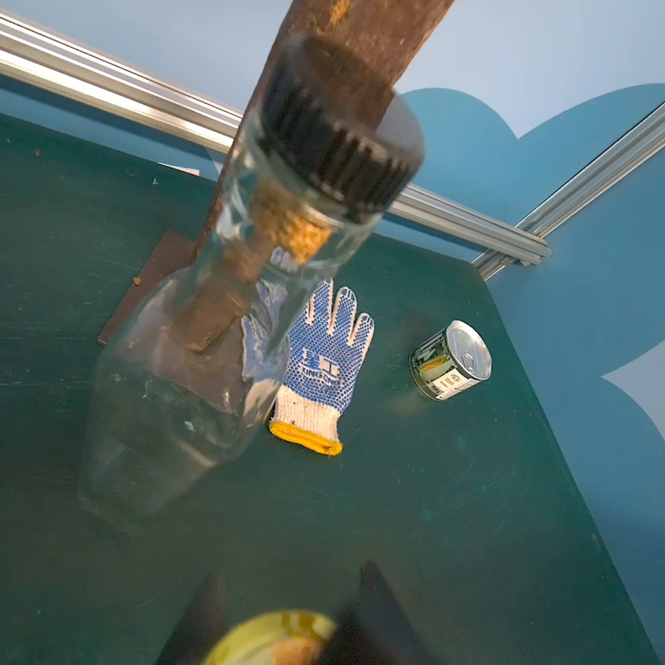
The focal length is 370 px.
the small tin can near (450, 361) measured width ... 9.2 centimetres
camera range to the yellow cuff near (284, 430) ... 32.8 centimetres
